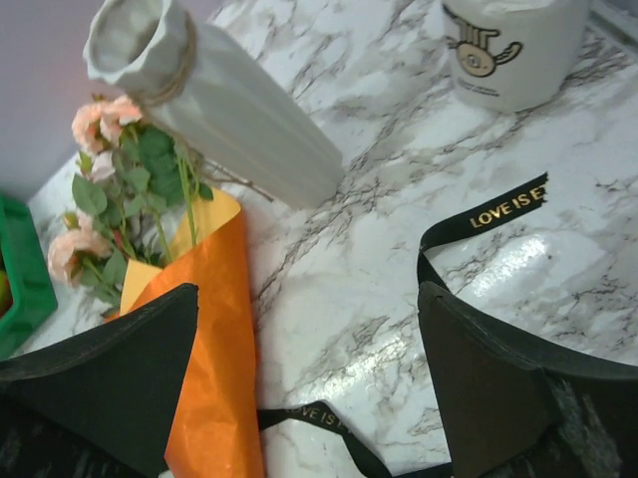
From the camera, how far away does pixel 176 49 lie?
0.713ft

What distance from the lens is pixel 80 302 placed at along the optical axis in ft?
1.802

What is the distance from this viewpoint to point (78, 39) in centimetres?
51.5

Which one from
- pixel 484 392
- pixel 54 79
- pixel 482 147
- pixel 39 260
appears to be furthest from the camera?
pixel 39 260

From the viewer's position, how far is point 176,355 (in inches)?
5.02

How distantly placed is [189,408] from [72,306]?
0.315 metres

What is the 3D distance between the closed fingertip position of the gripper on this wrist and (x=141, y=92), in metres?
0.168

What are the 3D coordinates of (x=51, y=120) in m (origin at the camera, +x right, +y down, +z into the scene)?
(-0.408, -0.182, 0.584)

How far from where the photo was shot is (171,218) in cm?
50.7

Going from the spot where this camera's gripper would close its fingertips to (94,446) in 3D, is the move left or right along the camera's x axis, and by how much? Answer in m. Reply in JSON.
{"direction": "left", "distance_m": 0.042}

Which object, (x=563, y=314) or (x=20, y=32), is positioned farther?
(x=20, y=32)

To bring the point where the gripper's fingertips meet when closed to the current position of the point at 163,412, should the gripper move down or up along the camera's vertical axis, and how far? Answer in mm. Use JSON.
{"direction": "down", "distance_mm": 32}

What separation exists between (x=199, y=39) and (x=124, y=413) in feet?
0.700

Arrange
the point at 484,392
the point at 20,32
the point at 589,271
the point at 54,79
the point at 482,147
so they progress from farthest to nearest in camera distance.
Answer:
the point at 54,79 → the point at 20,32 → the point at 482,147 → the point at 589,271 → the point at 484,392

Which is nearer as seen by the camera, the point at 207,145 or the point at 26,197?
the point at 207,145

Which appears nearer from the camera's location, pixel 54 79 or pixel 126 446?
pixel 126 446

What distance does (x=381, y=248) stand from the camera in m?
0.380

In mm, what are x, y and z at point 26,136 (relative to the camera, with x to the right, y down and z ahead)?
(-446, -158, 584)

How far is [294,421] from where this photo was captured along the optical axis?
0.379 m

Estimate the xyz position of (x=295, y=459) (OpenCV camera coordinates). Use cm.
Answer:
(-2.5, 20.8, 37.0)

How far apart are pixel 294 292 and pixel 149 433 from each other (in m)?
0.303

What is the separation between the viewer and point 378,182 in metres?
0.396

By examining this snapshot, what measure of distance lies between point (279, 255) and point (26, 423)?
14.29 inches

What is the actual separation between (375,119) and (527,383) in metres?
0.377

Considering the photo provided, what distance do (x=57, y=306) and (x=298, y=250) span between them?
0.402 metres

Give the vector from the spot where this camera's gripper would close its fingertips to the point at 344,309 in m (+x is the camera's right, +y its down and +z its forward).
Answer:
(0.028, 0.047, 0.233)

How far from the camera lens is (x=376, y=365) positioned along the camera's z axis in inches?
14.08
